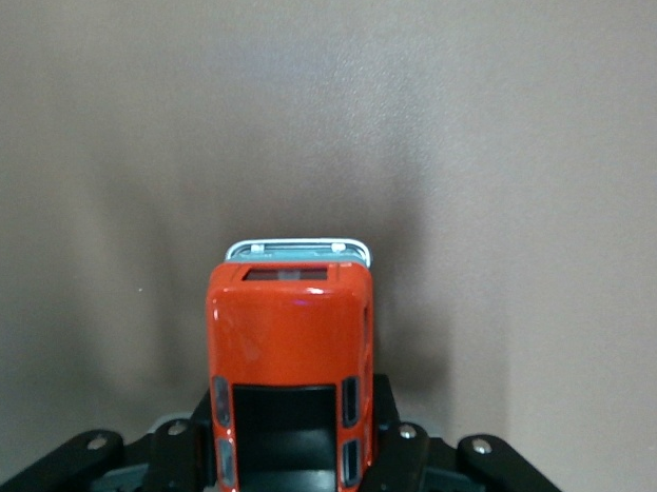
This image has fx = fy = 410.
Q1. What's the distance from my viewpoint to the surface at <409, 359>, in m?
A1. ~0.160 metres.

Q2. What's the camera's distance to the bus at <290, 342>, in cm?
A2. ~10.1 centimetres.

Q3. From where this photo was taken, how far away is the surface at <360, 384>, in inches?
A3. ~4.2 inches.

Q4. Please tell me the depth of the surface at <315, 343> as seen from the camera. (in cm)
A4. ~10.1 centimetres.

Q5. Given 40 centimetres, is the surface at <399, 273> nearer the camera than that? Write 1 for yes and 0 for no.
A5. 1

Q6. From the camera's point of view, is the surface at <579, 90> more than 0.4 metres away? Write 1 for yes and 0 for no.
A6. 0

